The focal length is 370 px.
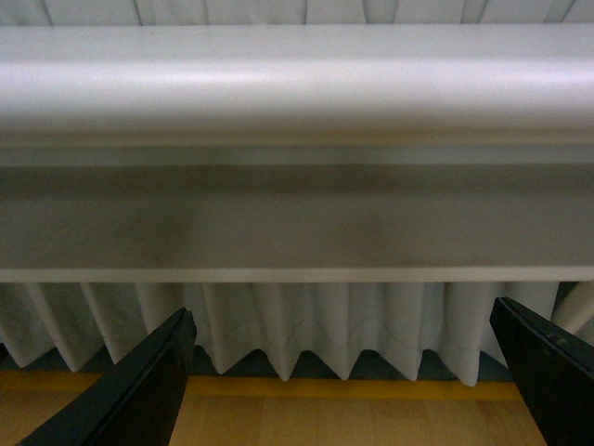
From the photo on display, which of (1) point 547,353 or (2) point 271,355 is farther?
(2) point 271,355

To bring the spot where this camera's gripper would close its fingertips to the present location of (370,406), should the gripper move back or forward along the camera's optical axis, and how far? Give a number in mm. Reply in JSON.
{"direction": "forward", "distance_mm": 670}

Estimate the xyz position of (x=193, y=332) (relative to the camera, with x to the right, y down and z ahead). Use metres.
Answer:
(-0.028, 0.029, 0.101)

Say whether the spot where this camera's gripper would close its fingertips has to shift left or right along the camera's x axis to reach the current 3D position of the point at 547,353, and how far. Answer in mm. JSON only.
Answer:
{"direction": "right", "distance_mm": 45}

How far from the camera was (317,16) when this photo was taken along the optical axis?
0.451m

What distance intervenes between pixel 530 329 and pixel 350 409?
30.53 inches

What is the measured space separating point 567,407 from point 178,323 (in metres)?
0.086

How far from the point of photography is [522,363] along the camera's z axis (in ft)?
0.285

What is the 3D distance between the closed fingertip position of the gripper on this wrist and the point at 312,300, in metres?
0.714

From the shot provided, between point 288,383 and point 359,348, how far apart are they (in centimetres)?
17.2

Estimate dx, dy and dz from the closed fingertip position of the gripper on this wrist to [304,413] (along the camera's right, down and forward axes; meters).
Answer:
(0.008, 0.365, 0.665)

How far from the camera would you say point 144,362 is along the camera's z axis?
0.077 meters

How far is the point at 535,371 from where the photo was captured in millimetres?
83

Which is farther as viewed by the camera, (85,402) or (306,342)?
(306,342)

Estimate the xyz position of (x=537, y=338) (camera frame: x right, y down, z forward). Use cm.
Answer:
(5.3, 2.4, 8.0)

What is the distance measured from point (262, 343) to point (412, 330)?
12.99 inches

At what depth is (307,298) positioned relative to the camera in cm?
80.5

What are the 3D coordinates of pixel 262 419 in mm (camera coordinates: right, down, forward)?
(-72, 395, 756)

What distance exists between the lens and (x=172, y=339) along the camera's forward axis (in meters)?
0.086

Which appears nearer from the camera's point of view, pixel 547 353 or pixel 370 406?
pixel 547 353

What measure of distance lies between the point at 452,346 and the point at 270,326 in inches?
15.71

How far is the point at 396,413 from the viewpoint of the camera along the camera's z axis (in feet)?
2.496

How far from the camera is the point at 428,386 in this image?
2.564 ft

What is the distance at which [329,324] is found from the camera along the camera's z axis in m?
0.806

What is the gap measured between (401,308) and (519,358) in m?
0.724
